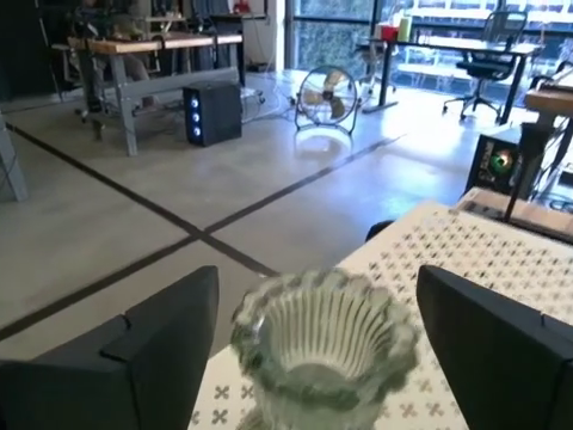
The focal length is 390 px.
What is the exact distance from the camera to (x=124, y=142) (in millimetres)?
3468

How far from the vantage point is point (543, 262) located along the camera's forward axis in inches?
10.29

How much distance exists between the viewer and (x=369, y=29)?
4.84 metres

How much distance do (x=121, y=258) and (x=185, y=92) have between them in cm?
185.8

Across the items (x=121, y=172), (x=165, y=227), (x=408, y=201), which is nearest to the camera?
(x=165, y=227)

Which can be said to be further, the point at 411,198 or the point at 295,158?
the point at 295,158

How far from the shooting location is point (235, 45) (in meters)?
3.62

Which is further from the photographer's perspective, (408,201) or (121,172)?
(121,172)

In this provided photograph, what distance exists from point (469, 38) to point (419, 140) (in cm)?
144.5

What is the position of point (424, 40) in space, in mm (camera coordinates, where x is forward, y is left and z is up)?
(4079, -1455, 1846)

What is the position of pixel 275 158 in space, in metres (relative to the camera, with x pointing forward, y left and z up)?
(3.190, 0.094, 0.465)

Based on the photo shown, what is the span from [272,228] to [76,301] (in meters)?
1.05

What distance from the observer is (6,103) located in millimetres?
4061

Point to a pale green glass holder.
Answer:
(321, 341)

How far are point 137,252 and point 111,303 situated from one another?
15.31 inches

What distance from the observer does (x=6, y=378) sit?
0.118ft

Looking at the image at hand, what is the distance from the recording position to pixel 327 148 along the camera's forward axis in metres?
3.40

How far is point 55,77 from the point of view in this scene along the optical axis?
4.36 meters
